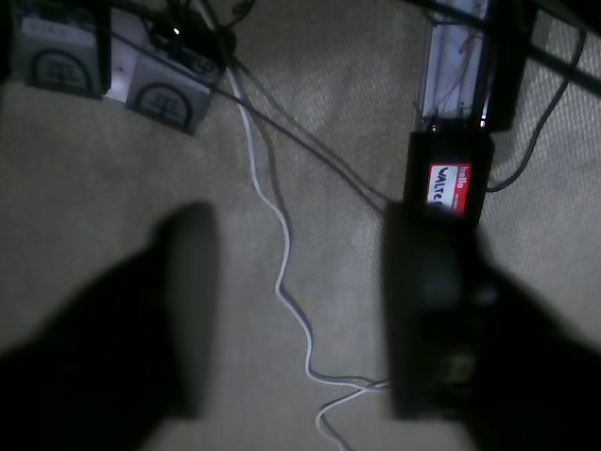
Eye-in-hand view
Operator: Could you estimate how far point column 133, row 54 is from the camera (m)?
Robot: 0.605 m
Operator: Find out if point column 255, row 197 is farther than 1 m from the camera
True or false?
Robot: false
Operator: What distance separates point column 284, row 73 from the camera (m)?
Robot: 0.626 m
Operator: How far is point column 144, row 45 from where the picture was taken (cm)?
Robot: 59.8 cm
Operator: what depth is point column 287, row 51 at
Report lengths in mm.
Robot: 613 mm
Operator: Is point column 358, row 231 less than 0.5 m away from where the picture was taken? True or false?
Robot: false
